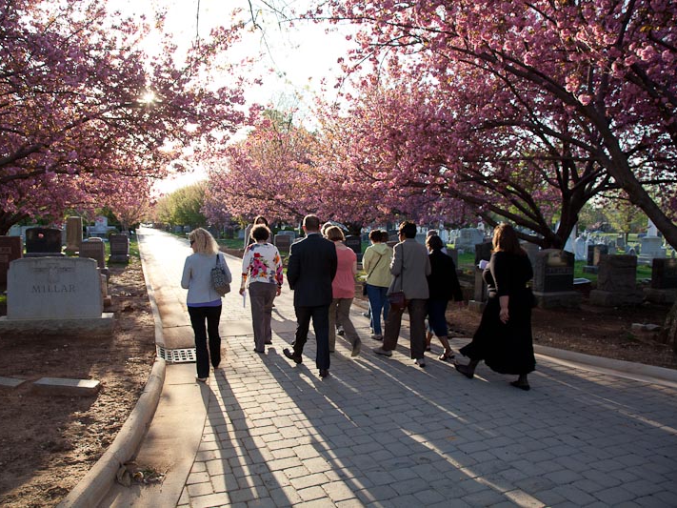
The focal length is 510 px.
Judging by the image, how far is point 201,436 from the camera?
4.58m

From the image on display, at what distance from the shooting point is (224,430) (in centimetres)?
475

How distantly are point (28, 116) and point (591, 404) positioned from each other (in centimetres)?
1059

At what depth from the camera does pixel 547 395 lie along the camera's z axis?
19.6ft

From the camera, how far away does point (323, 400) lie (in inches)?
219

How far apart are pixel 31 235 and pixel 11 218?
192 cm

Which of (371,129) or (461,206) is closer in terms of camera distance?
(371,129)

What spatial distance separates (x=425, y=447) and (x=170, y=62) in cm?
863

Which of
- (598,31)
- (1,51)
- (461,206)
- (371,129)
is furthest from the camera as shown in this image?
(461,206)

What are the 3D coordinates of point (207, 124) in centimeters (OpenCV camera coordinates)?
(-266, -262, 1026)

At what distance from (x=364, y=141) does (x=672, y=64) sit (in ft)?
20.2

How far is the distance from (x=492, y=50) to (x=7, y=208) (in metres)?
16.7

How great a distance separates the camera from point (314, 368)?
6845 mm

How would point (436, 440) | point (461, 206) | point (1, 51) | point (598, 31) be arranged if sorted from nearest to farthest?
1. point (436, 440)
2. point (598, 31)
3. point (1, 51)
4. point (461, 206)

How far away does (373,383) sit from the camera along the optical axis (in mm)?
6219

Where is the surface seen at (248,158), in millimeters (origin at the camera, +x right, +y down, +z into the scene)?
(-2613, -2746, 14660)

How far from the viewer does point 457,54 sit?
8849 millimetres

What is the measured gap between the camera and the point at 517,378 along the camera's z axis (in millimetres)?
6527

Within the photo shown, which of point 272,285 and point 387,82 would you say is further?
point 387,82

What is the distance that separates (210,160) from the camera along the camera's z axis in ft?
42.7

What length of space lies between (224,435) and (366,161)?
9707 mm

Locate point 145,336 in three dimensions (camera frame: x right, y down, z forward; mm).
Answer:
(-3208, 1374, 8381)
